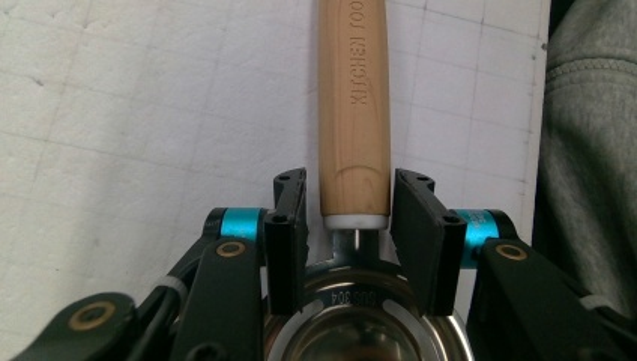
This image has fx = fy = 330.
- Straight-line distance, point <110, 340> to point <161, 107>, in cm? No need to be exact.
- approximately 8cm
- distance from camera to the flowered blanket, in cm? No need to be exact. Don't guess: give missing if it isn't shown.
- missing
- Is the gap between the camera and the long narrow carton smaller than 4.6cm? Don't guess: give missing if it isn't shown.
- missing
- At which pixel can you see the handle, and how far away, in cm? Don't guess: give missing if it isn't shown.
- <353, 98>, 10cm
